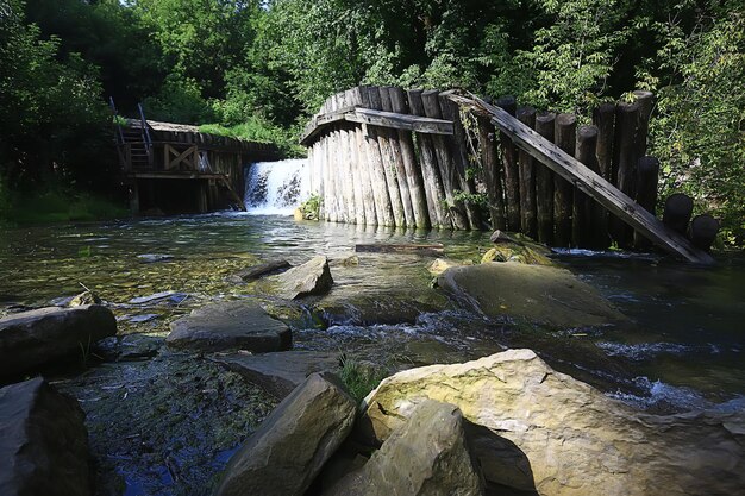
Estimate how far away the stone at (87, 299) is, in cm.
380.5
